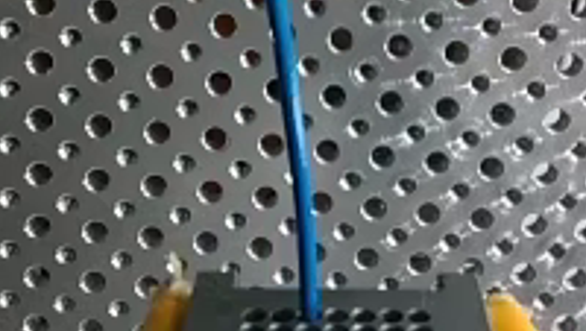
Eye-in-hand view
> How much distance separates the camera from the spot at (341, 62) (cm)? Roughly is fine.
30
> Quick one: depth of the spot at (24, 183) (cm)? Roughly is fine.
32
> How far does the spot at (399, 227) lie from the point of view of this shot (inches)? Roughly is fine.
13
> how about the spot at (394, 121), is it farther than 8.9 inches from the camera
yes
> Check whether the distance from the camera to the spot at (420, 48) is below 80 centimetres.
yes
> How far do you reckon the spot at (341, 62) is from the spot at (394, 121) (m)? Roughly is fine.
0.03
